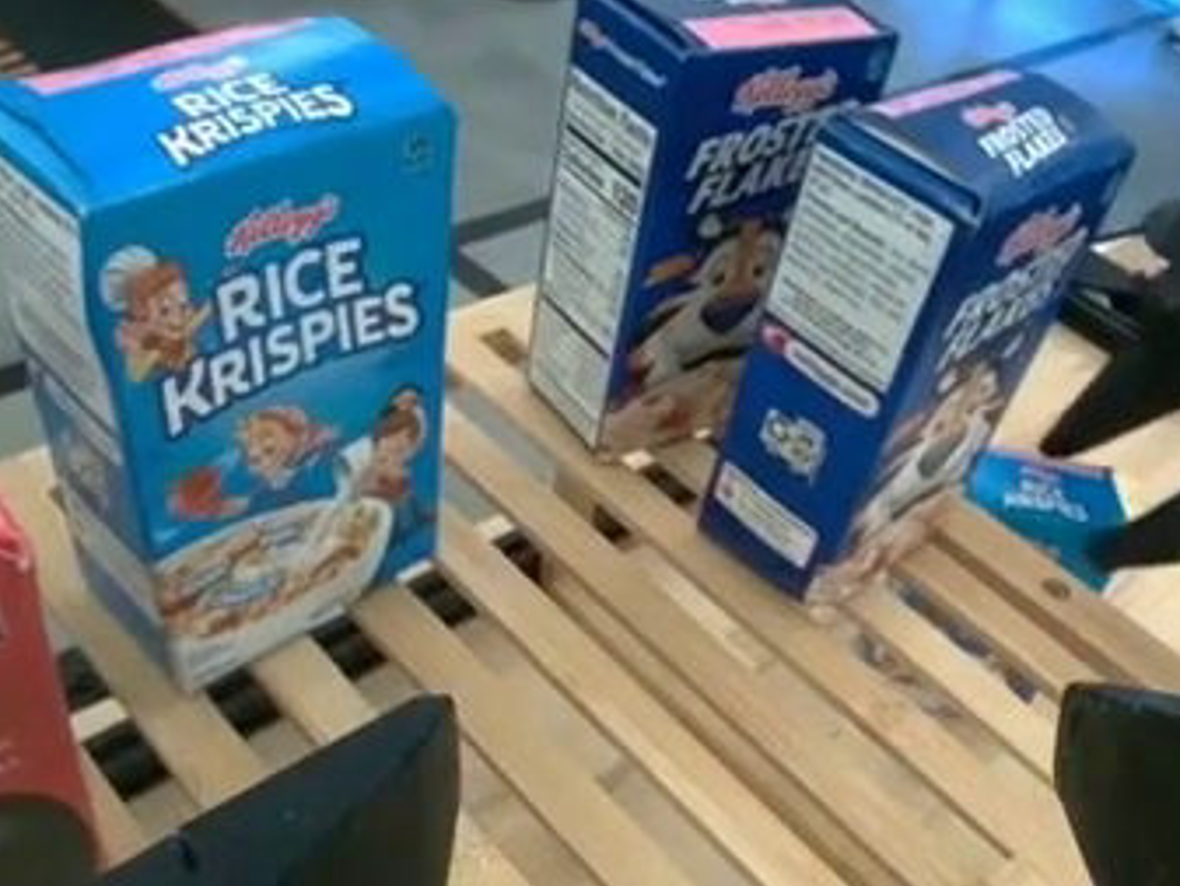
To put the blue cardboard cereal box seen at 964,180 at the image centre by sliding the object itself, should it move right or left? Left
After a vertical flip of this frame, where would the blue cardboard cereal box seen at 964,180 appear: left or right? Right
